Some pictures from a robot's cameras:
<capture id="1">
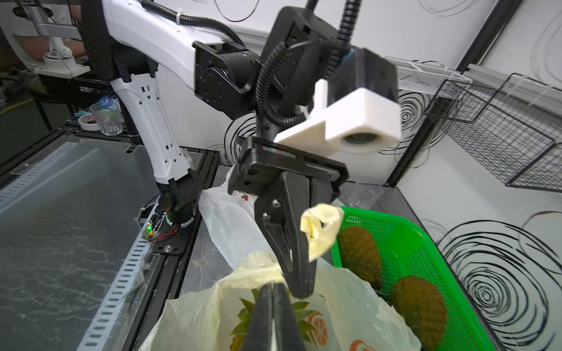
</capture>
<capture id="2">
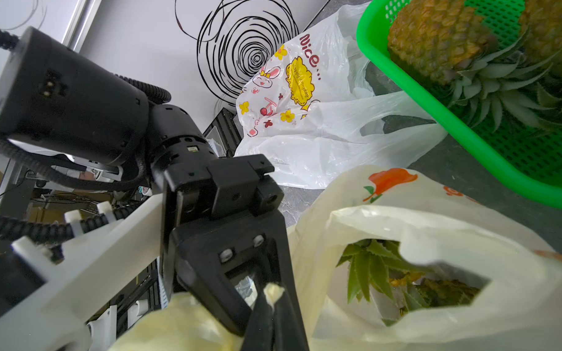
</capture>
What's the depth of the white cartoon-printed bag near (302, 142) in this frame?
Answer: Approximately 43.5 centimetres
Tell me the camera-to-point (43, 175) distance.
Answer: Approximately 12.7 centimetres
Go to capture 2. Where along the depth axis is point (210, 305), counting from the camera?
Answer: Approximately 9.4 centimetres
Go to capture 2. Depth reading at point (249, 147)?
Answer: Approximately 46.4 centimetres
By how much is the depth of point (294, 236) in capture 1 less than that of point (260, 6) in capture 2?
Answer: 40.6 centimetres
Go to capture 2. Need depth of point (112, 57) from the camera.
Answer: Approximately 48.1 centimetres
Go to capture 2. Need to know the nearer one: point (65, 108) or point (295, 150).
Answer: Point (65, 108)
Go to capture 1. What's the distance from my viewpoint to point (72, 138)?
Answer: Approximately 68.2 centimetres
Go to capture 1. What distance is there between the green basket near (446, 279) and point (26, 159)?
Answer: Approximately 114.7 centimetres
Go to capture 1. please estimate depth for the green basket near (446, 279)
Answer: Approximately 45.9 centimetres
